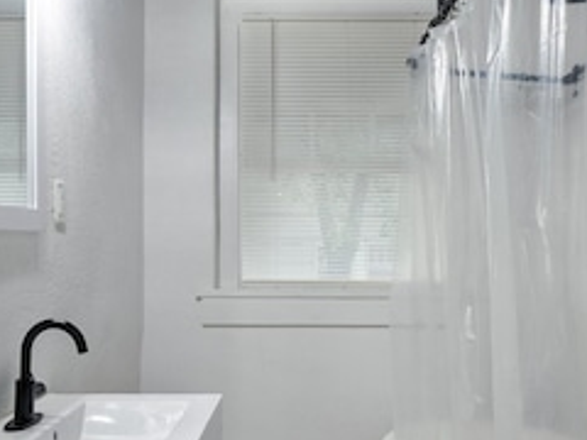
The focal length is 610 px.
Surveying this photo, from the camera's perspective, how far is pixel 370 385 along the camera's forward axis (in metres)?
2.51

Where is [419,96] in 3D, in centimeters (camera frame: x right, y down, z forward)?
(36, -35, 178)

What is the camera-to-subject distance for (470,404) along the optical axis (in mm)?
1363

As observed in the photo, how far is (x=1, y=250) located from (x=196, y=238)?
1.25 metres

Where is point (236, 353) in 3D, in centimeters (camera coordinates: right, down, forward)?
(-23, 56, 253)

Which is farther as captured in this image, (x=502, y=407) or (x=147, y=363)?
(x=147, y=363)

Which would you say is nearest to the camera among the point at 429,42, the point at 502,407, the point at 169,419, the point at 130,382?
the point at 502,407

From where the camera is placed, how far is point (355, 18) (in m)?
2.61

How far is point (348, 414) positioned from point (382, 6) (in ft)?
5.61

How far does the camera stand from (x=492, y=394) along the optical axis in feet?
4.01

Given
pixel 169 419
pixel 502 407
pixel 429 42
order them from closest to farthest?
pixel 502 407, pixel 169 419, pixel 429 42

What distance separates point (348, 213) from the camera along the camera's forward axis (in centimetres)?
259

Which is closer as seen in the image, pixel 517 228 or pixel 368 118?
pixel 517 228

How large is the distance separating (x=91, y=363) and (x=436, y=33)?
4.49ft

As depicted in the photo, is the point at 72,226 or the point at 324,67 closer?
the point at 72,226

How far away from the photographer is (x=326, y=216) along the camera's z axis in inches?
102

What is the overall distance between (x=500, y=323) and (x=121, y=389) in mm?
1464

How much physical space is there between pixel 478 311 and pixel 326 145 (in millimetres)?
1396

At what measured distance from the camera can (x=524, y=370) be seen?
1131 millimetres

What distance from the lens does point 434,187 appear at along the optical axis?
1607 millimetres

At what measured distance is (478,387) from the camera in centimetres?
135

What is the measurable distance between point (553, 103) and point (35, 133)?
3.79 feet

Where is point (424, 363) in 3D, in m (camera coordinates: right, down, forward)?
(0.37, 0.40, 1.69)
